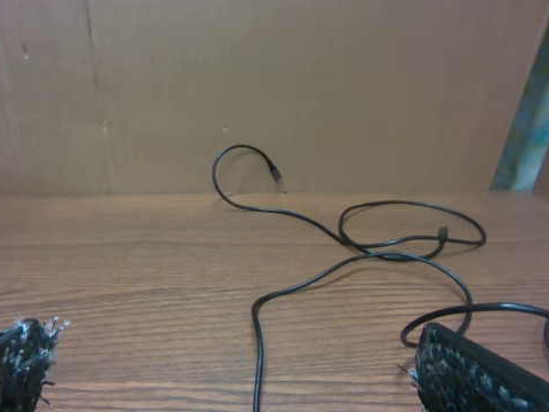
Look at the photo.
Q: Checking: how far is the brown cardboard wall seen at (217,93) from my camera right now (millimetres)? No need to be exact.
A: 568 mm
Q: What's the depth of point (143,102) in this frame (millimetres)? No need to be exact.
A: 559 mm
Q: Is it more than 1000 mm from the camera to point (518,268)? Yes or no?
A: No
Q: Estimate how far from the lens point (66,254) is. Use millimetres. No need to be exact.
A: 442 mm
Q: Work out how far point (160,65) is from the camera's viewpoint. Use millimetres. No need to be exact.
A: 541 mm
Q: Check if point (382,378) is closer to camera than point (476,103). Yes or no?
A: Yes
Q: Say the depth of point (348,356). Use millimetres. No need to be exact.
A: 332 mm
